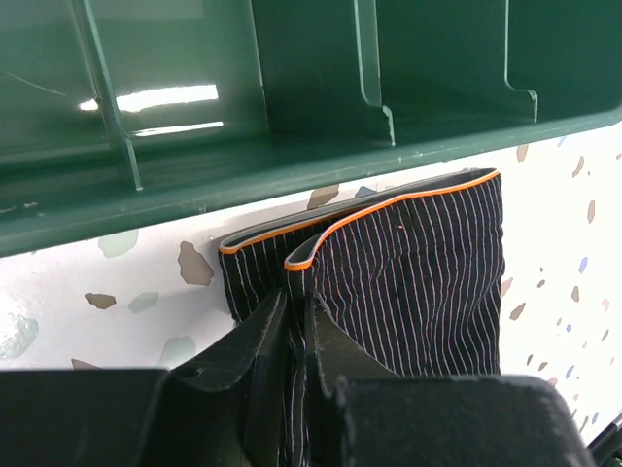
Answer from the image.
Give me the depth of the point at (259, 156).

approx. 10.2 cm

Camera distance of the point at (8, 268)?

approx. 12.3 cm

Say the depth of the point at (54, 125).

approx. 12.2 cm

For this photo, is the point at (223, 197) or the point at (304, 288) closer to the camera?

the point at (223, 197)

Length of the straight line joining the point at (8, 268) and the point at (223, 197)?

approx. 10.0 cm

